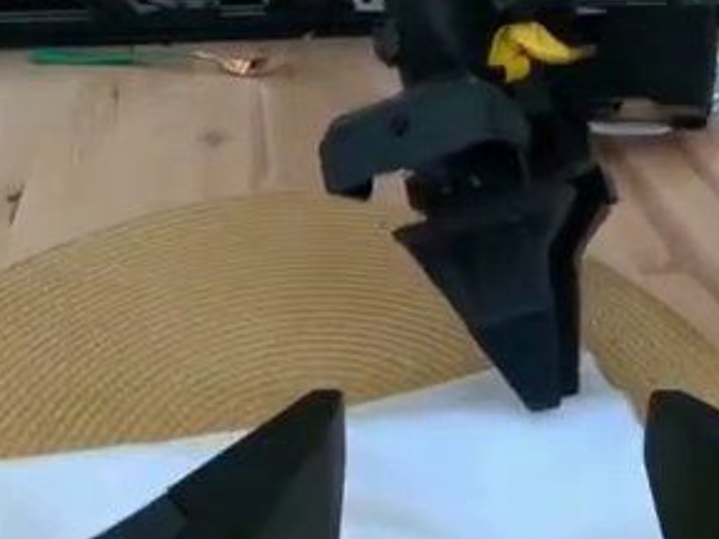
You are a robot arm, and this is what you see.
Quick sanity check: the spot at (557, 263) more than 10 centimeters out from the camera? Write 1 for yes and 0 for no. 1
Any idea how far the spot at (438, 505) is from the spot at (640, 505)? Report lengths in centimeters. 7.0 centimeters
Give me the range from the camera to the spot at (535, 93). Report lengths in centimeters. 27.0 centimeters
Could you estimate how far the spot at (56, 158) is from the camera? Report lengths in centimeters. 47.7 centimeters
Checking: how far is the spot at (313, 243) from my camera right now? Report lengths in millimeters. 408 millimeters
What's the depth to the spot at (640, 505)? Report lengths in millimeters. 274 millimeters
